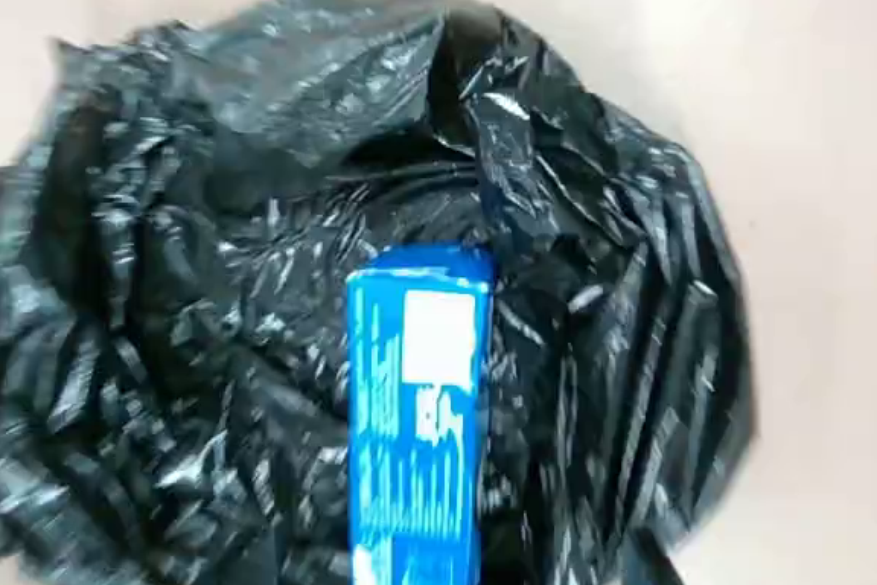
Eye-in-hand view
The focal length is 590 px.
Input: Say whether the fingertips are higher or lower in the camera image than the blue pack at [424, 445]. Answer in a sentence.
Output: In the camera image, the fingertips appear lower than the blue pack at [424, 445].
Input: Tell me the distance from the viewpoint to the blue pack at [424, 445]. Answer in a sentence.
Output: The camera is separated from the blue pack at [424, 445] by 24.2 centimeters.
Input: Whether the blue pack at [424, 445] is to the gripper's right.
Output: No.
